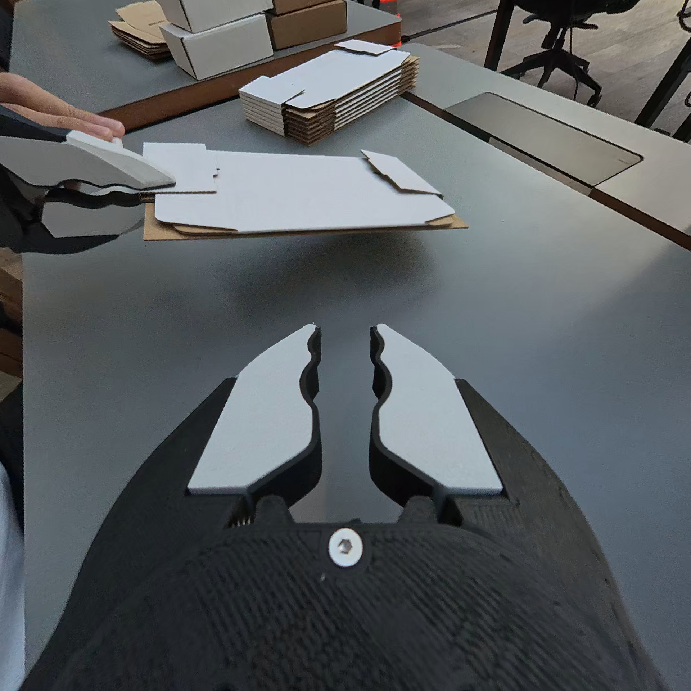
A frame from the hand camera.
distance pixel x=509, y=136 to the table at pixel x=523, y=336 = 32.8 cm.
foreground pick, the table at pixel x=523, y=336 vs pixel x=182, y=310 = The table at pixel x=523, y=336.
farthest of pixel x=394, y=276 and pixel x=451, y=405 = Pixel x=394, y=276.
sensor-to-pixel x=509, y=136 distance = 39.8 cm.
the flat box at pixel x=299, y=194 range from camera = 23.0 cm.
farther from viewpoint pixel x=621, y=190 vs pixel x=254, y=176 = Pixel x=621, y=190.
